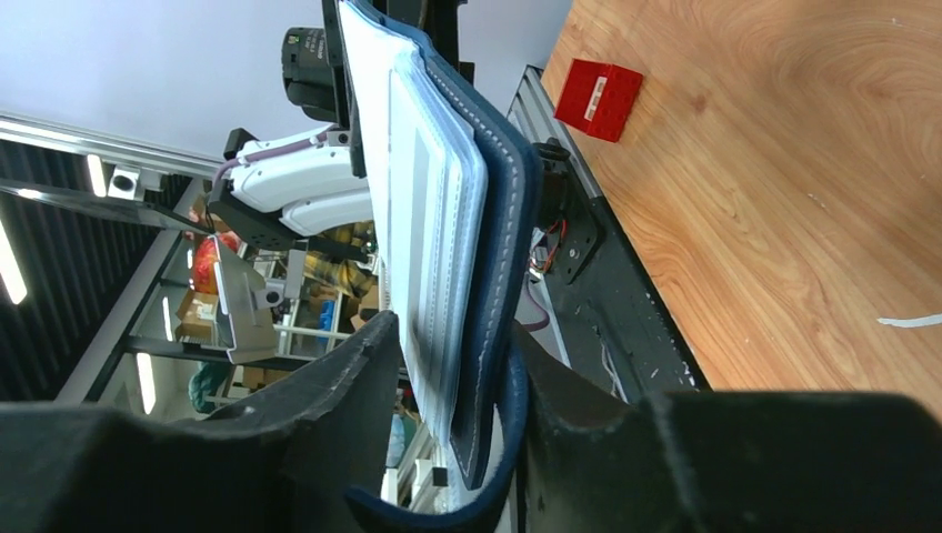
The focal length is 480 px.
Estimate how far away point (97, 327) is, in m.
4.114
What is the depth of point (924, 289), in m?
0.197
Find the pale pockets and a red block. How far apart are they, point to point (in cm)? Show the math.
Pale pockets: at (422, 189), depth ≈ 10.8 cm
Red block: at (601, 99), depth ≈ 43.2 cm
Difference across the image ≈ 18.8 cm
Depth difference = 43.2 − 10.8 = 32.4 cm
Total distance = √(difference across the image² + depth difference²) = √(18.8² + 32.4²) = 37.5 cm
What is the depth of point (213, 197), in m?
0.498
